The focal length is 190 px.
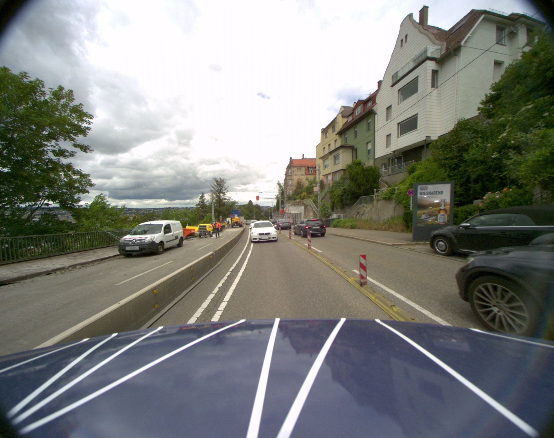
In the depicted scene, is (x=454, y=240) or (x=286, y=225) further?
(x=286, y=225)

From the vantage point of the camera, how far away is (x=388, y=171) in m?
22.4

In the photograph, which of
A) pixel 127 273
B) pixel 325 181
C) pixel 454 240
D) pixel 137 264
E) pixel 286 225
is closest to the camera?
pixel 454 240

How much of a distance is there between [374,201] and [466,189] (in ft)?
24.1

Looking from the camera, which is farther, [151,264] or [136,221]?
[136,221]

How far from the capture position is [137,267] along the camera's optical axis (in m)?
7.83

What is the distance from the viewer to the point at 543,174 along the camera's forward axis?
5.15 metres

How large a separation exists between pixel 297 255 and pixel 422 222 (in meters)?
5.63

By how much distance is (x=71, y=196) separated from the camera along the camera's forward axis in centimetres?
1164

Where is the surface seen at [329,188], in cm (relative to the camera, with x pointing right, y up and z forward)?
(902, 582, 3440)

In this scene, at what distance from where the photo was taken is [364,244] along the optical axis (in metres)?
10.2

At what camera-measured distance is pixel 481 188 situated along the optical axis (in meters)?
10.5

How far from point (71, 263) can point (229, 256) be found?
6.85m

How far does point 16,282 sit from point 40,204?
914cm

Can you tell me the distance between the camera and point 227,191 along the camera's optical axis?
68144mm

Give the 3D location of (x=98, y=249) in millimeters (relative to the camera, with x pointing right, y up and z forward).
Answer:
(-10974, -1758, 11917)

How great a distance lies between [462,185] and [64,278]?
1903 centimetres

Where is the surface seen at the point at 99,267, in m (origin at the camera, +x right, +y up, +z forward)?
(-7.50, -1.95, 8.19)

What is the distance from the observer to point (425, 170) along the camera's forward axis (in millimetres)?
11197

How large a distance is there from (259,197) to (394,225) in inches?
1200

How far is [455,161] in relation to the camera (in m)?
11.1

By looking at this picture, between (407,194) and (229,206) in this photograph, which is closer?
(407,194)

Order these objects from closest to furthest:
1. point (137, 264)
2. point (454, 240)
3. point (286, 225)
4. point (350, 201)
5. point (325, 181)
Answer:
point (454, 240)
point (137, 264)
point (350, 201)
point (286, 225)
point (325, 181)
